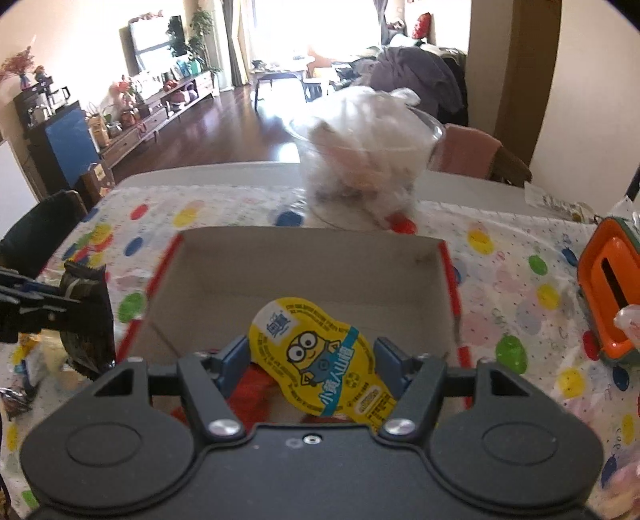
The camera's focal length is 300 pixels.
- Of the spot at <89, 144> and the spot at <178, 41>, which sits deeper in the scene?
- The spot at <178, 41>.
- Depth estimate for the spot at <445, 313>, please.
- 24 centimetres.
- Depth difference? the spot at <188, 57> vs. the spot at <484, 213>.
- 271 centimetres.
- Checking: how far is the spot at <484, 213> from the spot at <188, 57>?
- 457 centimetres.
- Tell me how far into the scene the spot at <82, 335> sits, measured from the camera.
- 13 centimetres.
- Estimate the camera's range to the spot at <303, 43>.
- 348 centimetres.
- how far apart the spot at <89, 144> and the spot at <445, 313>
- 273 centimetres.
